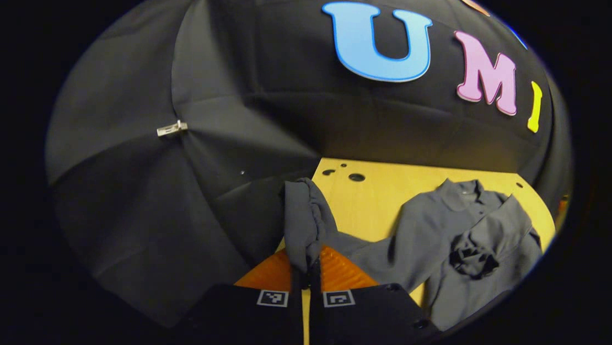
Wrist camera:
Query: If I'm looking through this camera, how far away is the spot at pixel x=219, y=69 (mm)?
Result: ~425 millimeters
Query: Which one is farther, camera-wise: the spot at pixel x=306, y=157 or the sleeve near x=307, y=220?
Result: the spot at pixel x=306, y=157
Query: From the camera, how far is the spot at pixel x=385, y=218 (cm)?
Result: ~37.4 centimeters
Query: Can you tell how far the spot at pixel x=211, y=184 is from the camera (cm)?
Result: ~52.7 centimeters
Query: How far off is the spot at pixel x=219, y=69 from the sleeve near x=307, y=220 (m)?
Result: ~0.580 meters
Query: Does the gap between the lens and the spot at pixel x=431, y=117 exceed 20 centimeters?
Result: yes
